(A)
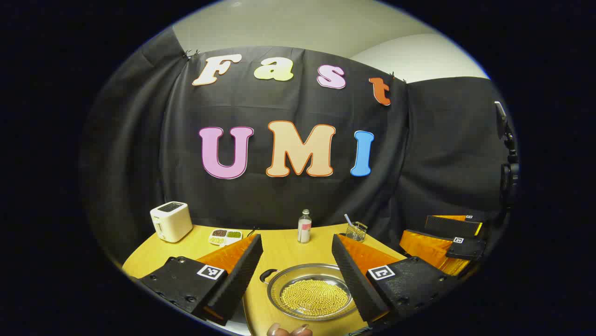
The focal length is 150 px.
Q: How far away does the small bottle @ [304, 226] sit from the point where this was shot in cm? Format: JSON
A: {"result_cm": 59.5}
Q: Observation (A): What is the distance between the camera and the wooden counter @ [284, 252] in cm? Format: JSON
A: {"result_cm": 52.3}
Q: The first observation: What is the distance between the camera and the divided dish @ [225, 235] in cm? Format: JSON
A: {"result_cm": 57.4}
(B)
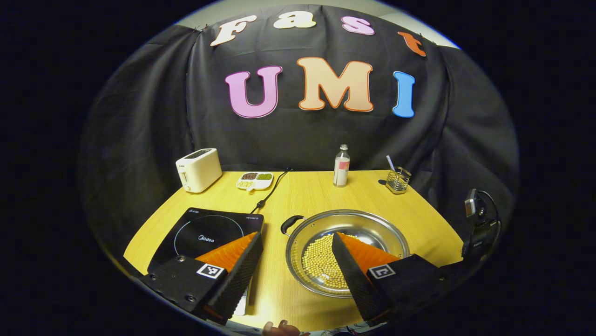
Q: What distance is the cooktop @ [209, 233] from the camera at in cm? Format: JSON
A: {"result_cm": 28.5}
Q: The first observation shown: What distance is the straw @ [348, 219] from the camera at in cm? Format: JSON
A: {"result_cm": 63.3}
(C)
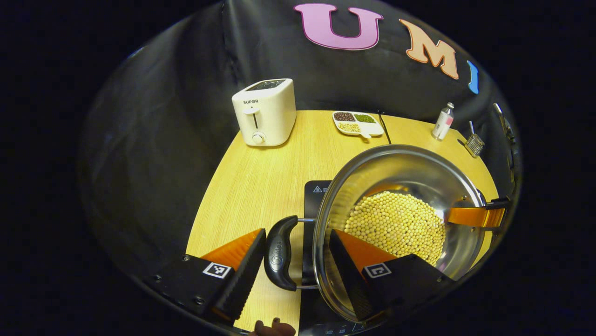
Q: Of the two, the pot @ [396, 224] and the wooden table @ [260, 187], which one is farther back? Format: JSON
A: {"result": "wooden table"}
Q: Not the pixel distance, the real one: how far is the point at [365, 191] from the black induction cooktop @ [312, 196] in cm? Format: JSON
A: {"result_cm": 7.9}
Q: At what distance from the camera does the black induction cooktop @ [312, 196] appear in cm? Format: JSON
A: {"result_cm": 22.6}
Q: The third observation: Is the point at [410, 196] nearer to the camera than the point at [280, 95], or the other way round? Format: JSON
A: {"result": "point at [410, 196]"}
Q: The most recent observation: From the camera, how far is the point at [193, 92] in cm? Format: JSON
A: {"result_cm": 29.3}
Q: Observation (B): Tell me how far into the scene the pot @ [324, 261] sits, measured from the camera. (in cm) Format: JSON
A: {"result_cm": 25.8}
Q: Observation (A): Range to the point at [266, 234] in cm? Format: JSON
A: {"result_cm": 66.5}
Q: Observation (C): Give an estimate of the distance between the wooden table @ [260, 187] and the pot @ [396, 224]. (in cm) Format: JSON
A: {"result_cm": 25.9}
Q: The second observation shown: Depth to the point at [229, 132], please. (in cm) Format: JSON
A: {"result_cm": 70.1}
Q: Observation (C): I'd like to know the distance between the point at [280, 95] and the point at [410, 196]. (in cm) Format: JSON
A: {"result_cm": 33.8}
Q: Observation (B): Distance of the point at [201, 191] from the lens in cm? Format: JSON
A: {"result_cm": 54.9}
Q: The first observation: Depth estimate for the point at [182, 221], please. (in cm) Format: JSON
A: {"result_cm": 51.3}
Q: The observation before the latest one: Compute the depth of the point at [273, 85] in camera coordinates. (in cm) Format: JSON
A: {"result_cm": 56.3}
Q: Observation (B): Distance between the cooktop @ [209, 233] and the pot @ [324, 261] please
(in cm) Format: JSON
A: {"result_cm": 27.4}
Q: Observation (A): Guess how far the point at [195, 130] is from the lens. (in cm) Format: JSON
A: {"result_cm": 65.3}
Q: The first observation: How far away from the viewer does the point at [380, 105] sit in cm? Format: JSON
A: {"result_cm": 76.1}
